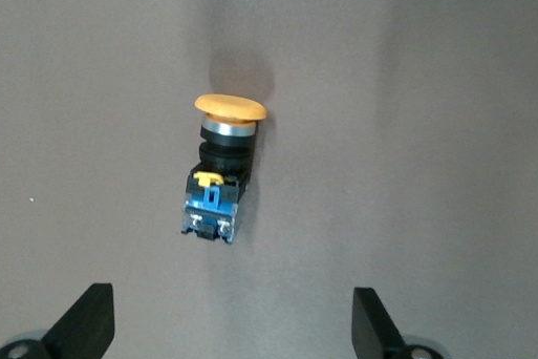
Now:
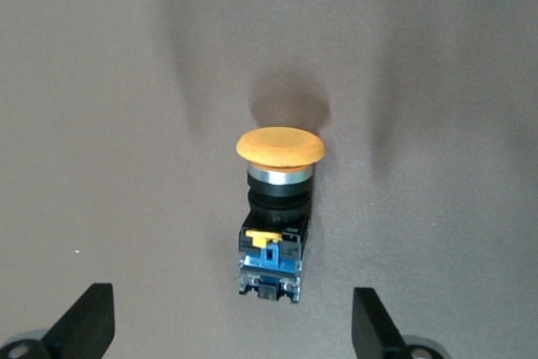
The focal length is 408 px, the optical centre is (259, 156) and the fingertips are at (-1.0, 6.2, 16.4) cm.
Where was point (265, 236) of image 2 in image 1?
[209, 176]
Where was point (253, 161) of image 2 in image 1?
[207, 111]
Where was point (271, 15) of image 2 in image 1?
[235, 3]
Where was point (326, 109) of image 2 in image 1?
[271, 86]
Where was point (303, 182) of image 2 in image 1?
[247, 137]
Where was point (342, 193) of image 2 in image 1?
[278, 158]
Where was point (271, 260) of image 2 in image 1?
[212, 202]
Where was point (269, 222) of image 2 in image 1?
[214, 168]
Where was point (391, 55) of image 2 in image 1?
[326, 47]
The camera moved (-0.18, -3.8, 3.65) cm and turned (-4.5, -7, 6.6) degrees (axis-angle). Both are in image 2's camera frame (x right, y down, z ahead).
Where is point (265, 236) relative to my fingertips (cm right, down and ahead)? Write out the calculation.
Same point in image 1: (209, 176)
Lens distortion: small
Corrected for the turn = (209, 176) rotated by (4.5, 7, -6.6) degrees = (260, 147)
Parallax in y = 147 − 236 = -89 px
Pixels from centre = 147 − 156 = -9 px
Depth = (focal length × move down − pixels from centre × move ahead) / parallax = (408 × (-3.8) − (-9) × 3.65) / (-89) = (-1550.4 − (-32.85)) / (-89) = -1517.55 / (-89) = 17.1 cm
Right of the camera = (x − centre x) × depth / focal length = (265 − 259) × 17.1 / 408 = 0.3 cm
Down from the camera = (y − centre y) × depth / focal length = (236 − 156) × 17.1 / 408 = 3.4 cm
From the fingertips = (right, down, depth) − fingertips = (0.3, 3.4, 17.1) − (-1.0, 6.2, 16.4) = (1.3, -2.8, 0.7) cm
Between the fingers? no
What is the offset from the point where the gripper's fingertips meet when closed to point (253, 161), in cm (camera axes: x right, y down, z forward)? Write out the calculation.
Same point in image 1: (207, 111)
Lens distortion: small
Corrected for the turn = (207, 111) rotated by (4.5, 7, -6.6) degrees = (250, 82)
Parallax in y = 82 − 161 = -79 px
Pixels from centre = 82 − 156 = -74 px
Depth = (focal length × move down − pixels from centre × move ahead) / parallax = (408 × (-3.8) − (-74) × 3.65) / (-79) = (-1550.4 − (-270.1)) / (-79) = -1280.3 / (-79) = 16.2 cm
Right of the camera = (x − centre x) × depth / focal length = (253 − 259) × 16.2 / 408 = -0.2 cm
Down from the camera = (y − centre y) × depth / focal length = (161 − 156) × 16.2 / 408 = 0.2 cm
From the fingertips = (right, down, depth) − fingertips = (-0.2, 0.2, 16.2) − (-1.0, 6.2, 16.4) = (0.8, -6.0, -0.2) cm
Between the fingers? no
